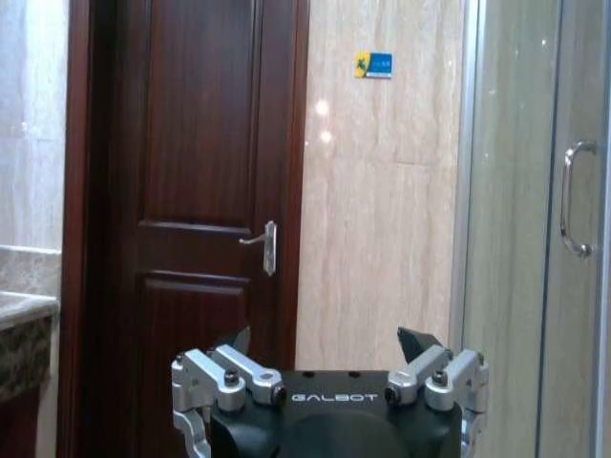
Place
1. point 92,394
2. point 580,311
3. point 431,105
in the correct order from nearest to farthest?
1. point 580,311
2. point 431,105
3. point 92,394

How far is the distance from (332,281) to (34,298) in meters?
0.999

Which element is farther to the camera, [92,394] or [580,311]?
[92,394]

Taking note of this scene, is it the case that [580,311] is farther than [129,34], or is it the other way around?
[129,34]

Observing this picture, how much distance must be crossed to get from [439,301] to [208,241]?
82.8 centimetres

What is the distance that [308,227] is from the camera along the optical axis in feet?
3.419

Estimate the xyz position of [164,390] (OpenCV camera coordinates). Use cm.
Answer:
(-55.1, 45.0, 117.0)

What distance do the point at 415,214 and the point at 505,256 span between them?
0.965 feet

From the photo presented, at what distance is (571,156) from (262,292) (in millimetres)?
916

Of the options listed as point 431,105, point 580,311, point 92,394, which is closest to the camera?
point 580,311

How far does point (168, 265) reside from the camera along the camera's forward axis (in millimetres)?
1165

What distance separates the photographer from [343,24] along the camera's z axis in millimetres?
1042

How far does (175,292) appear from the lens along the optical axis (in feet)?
3.824

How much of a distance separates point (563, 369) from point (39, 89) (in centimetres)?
163.4

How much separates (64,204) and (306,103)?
34.24 inches

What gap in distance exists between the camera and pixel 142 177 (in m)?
1.165

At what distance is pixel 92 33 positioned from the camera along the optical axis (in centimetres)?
106.8

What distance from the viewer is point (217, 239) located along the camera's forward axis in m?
1.157

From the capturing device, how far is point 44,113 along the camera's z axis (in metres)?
1.091

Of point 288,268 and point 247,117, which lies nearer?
point 288,268

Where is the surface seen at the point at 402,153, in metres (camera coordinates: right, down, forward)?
(0.307, -0.198, 1.026)

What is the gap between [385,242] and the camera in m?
1.026

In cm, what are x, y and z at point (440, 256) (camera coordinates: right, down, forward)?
(42.9, 5.7, 101.5)
